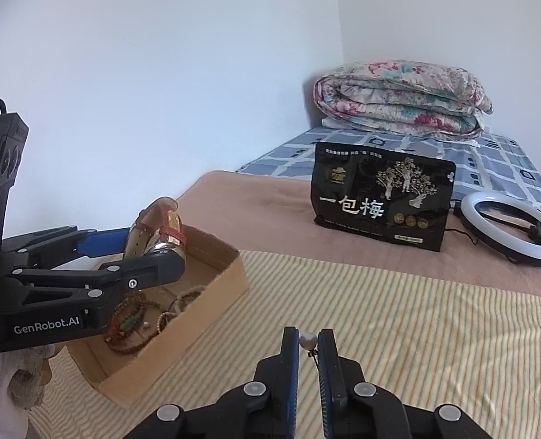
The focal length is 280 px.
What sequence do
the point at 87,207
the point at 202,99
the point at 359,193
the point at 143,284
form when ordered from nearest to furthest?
the point at 143,284 → the point at 359,193 → the point at 87,207 → the point at 202,99

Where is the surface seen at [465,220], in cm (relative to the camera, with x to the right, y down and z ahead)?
(35.7, -1.1, 42.3)

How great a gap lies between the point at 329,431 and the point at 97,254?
0.197 metres

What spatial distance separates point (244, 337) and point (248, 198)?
378 millimetres

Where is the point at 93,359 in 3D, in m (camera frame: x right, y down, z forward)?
(-0.263, 0.185, 0.303)

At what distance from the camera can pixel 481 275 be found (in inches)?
12.89

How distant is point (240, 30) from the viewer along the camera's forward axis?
0.754 m

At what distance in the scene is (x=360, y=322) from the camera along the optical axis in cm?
30.6

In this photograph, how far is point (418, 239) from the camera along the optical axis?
1.306 ft

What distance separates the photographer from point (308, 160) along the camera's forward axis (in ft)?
2.788

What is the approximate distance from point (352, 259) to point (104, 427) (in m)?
0.429

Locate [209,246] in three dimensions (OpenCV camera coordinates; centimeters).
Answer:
(-9.3, 3.9, 41.9)

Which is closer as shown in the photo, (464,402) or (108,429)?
(464,402)

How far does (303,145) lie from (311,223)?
581mm

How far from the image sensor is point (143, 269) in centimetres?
14.4

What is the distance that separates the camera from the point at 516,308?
253 mm

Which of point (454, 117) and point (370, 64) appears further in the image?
point (370, 64)

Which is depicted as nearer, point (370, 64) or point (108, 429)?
point (108, 429)

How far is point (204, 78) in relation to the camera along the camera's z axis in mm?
702

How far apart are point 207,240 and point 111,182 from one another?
32.0 centimetres

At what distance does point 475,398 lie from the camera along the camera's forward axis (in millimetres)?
182

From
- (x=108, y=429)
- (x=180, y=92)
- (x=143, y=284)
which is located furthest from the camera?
(x=180, y=92)

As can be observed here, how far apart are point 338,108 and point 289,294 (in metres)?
0.974
